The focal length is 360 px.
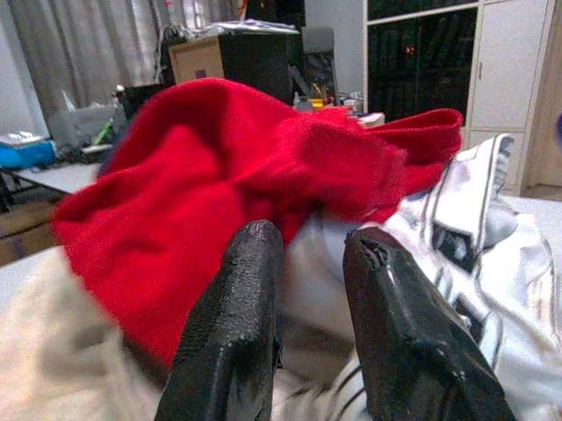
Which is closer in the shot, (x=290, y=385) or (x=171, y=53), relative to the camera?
(x=290, y=385)

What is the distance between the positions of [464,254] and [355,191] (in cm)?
10.4

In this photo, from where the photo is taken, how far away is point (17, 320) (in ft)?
0.951

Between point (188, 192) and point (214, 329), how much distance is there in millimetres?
127

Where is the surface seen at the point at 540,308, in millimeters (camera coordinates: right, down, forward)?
(196, 75, 271)

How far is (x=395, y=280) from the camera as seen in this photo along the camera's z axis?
7.0 cm

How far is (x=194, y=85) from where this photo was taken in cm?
19.4

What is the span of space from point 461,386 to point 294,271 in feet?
0.340

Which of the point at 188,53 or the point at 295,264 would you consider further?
the point at 188,53

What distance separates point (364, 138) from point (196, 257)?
8.8cm

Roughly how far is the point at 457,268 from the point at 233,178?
0.379 feet

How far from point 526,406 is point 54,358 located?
11.95 inches

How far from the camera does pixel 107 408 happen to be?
0.647 feet

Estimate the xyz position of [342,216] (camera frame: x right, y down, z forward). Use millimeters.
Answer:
(23, 2, 136)

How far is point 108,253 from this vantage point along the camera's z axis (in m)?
0.171

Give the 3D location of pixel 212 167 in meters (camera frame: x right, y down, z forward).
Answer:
(-0.037, -0.023, 0.187)

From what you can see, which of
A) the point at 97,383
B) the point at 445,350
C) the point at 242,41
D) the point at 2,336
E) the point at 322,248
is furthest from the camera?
the point at 242,41

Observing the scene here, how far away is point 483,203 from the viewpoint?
0.736 feet

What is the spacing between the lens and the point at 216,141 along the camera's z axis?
7.61 inches

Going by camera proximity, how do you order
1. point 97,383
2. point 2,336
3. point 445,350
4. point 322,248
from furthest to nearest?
point 2,336 > point 97,383 > point 322,248 > point 445,350

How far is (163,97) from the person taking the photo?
0.658 ft

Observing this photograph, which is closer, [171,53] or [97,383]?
[97,383]

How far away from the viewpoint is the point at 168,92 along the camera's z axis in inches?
7.86
